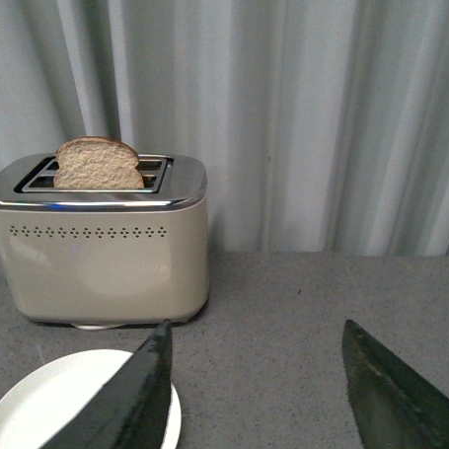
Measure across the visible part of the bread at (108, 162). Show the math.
Real size: about 9.2 cm
Opposite edges: (57, 162), (137, 162)
Size in pixels = 137 - 57 = 80 px
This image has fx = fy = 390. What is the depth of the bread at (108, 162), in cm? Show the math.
Distance = focal length * real size / size in pixels = 390 * 9.2 / 80 = 44.8 cm
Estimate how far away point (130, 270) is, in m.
0.448
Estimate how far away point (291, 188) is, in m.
0.650
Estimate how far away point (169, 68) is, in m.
0.573
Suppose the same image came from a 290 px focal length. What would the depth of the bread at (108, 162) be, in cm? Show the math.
Distance = focal length * real size / size in pixels = 290 * 9.2 / 80 = 33.4 cm
